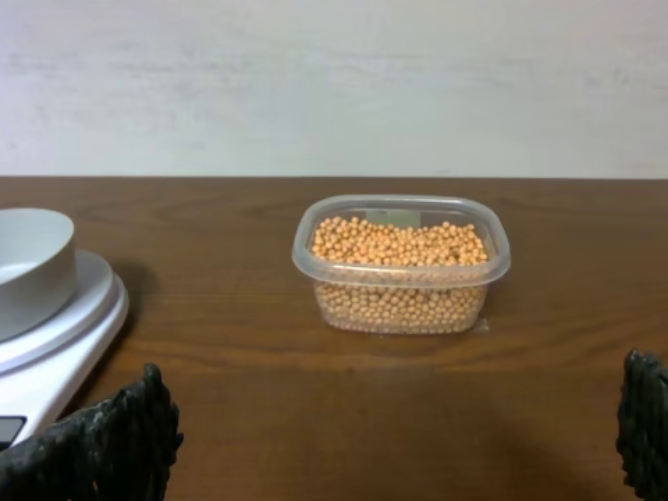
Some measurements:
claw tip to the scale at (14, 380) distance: 0.30m
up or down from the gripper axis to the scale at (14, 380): down
